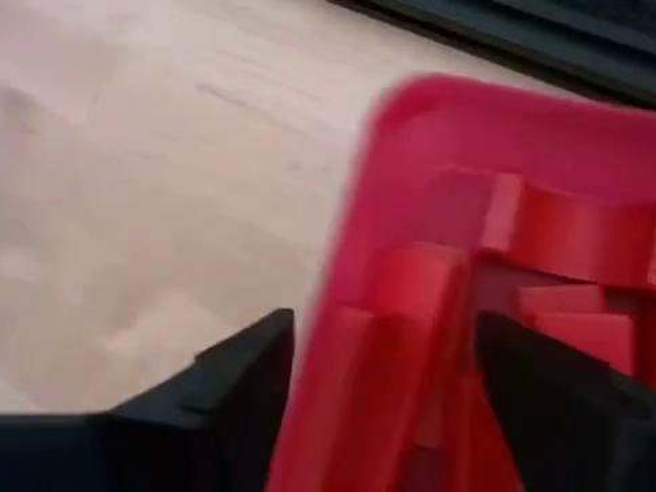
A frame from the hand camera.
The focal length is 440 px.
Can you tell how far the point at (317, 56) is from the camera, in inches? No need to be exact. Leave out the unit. 8
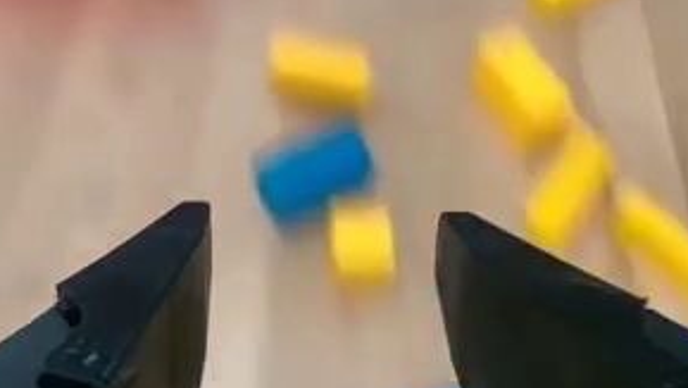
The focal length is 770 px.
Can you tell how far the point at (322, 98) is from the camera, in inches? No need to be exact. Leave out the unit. 19
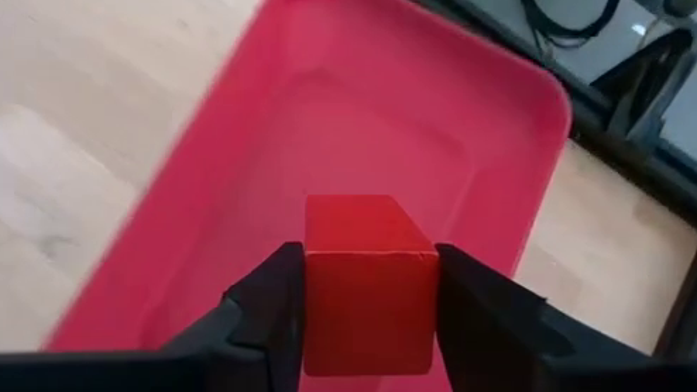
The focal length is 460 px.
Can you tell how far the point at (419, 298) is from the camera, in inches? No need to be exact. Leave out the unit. 4
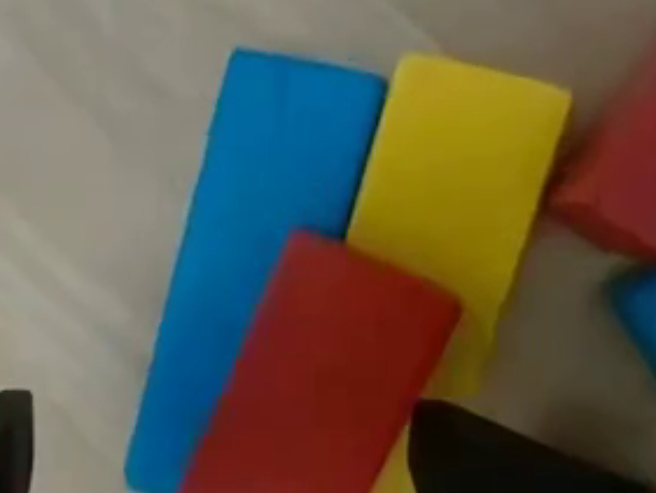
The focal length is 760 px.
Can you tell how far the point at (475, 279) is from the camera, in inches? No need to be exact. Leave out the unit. 5
